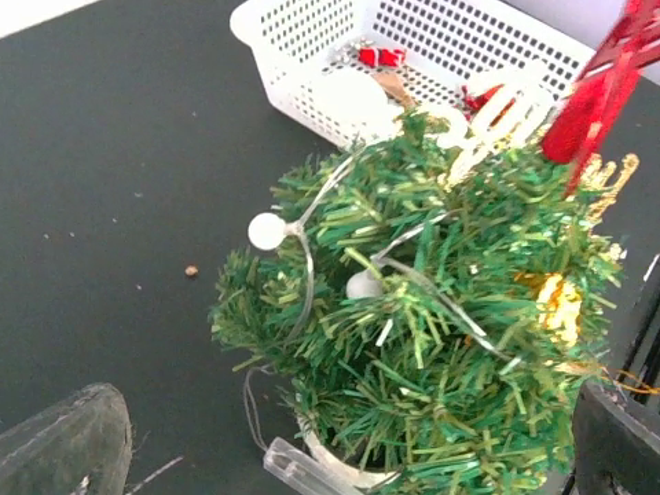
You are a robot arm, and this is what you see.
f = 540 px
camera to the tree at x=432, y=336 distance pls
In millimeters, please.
179 millimetres
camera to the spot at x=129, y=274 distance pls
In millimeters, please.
460 millimetres
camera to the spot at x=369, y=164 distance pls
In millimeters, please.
215 millimetres
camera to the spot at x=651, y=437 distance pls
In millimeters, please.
71 millimetres
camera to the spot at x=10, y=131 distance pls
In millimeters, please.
527 millimetres
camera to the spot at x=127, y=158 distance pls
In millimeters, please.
527 millimetres
